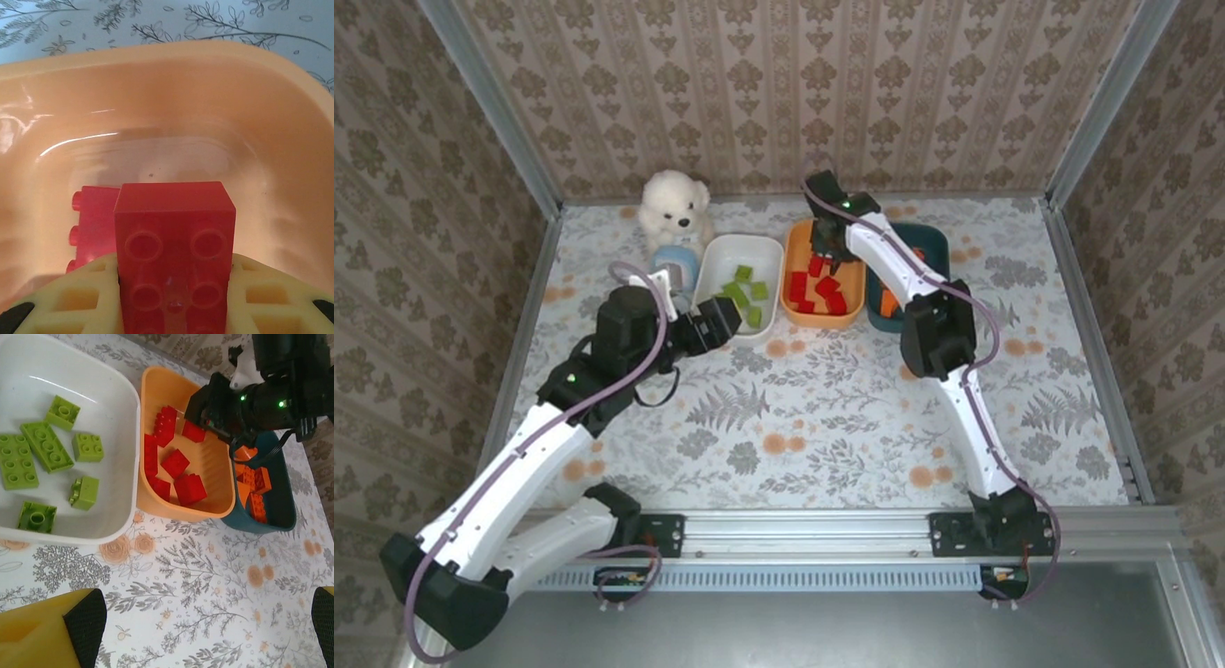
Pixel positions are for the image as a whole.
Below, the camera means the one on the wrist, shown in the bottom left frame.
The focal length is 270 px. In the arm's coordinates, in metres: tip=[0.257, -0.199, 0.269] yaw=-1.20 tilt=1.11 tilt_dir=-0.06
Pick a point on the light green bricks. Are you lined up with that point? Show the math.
Light green bricks: at (46, 445)
Spot straight below the gripper: (46, 633)
Offset right in the picture ≈ -0.052 m
Offset up in the picture ≈ 0.199 m
Picture right, in the arm's axes = (cos(yaw), sin(yaw)) = (cos(-1.20), sin(-1.20)) = (0.362, -0.932)
Picture up, in the arm's axes = (-sin(yaw), cos(yaw)) = (0.932, 0.362)
Move = offset right × picture right + offset up × picture up = -0.052 × (0.362, -0.932) + 0.199 × (0.932, 0.362) = (0.167, 0.121) m
Goal = tip + move = (0.257, -0.199) + (0.167, 0.121) = (0.424, -0.078) m
Length of the move = √(0.167² + 0.121²) = 0.206 m
Lined up (within 0.02 m)? 0.206 ≥ 0.02, so no
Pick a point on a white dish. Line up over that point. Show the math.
White dish: at (110, 410)
Spot straight below the gripper: (46, 633)
Offset right in the picture ≈ 0.010 m
Offset up in the picture ≈ 0.292 m
Picture right, in the arm's axes = (cos(yaw), sin(yaw)) = (cos(-1.20), sin(-1.20)) = (0.362, -0.932)
Picture up, in the arm's axes = (-sin(yaw), cos(yaw)) = (0.932, 0.362)
Move = offset right × picture right + offset up × picture up = 0.010 × (0.362, -0.932) + 0.292 × (0.932, 0.362) = (0.276, 0.096) m
Goal = tip + move = (0.257, -0.199) + (0.276, 0.096) = (0.533, -0.103) m
Length of the move = √(0.276² + 0.096²) = 0.292 m
Lined up already (within 0.02 m)? 0.292 ≥ 0.02, so no
